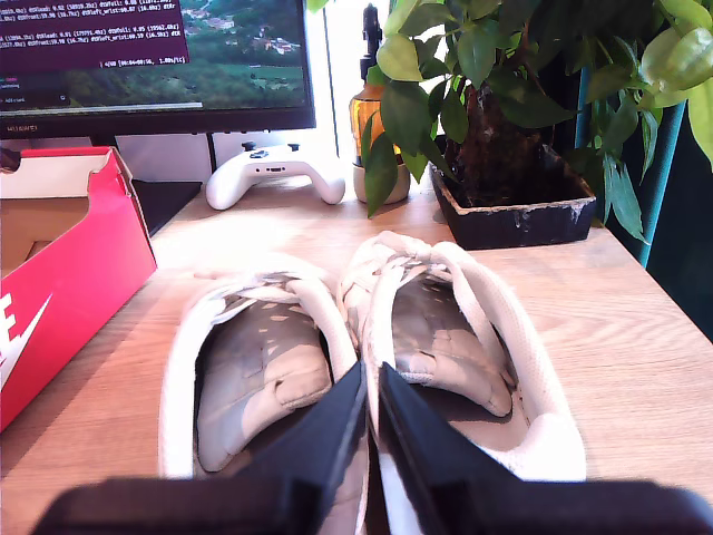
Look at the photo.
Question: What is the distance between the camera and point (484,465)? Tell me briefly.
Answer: It's about 8.2 cm away.

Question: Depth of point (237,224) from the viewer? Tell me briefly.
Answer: 53.6 cm.

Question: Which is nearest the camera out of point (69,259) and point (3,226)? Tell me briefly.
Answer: Point (69,259), by the look of it.

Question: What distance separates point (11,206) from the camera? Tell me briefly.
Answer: Looks like 43.4 cm.

